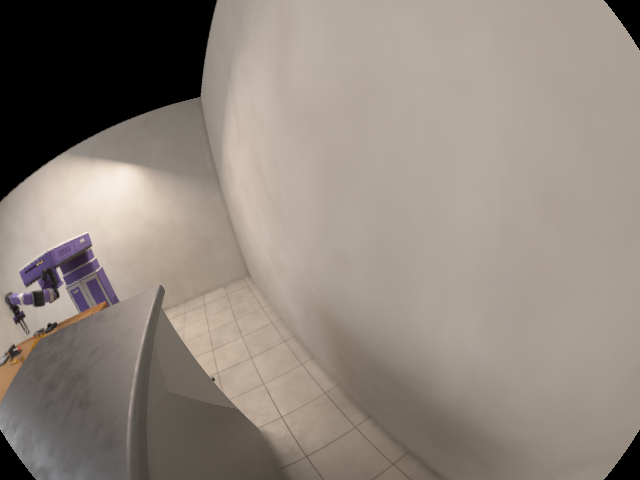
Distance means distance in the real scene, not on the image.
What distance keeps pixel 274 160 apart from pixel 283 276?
69.3 cm

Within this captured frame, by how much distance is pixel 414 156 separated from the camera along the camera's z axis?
290mm

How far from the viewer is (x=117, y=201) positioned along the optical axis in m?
1.85

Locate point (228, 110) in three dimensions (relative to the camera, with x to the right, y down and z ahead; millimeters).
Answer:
(-538, -761, 1090)

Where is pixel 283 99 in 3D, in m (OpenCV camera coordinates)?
(-0.102, -0.392, 0.536)

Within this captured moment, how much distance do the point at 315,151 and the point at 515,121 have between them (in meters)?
0.43

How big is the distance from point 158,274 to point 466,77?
3.10 meters

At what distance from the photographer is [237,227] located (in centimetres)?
231.3

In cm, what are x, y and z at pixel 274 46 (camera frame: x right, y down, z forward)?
(-12.9, -54.9, 45.9)

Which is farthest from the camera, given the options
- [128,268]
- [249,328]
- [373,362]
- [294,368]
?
[128,268]

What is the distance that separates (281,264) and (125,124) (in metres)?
2.64

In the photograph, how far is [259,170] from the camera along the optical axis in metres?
0.93

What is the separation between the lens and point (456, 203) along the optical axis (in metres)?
0.26

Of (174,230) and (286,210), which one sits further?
(174,230)

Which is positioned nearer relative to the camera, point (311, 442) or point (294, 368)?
point (311, 442)

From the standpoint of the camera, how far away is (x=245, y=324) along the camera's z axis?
191.5 centimetres

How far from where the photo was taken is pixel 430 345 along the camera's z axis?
39.1 cm

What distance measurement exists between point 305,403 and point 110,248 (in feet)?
8.96

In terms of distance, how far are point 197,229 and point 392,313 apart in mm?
2607

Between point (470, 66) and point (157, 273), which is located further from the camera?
point (157, 273)

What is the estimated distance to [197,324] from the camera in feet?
6.60

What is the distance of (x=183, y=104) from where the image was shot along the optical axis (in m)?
2.02

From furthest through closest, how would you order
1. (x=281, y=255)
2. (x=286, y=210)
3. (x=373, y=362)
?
1. (x=281, y=255)
2. (x=286, y=210)
3. (x=373, y=362)
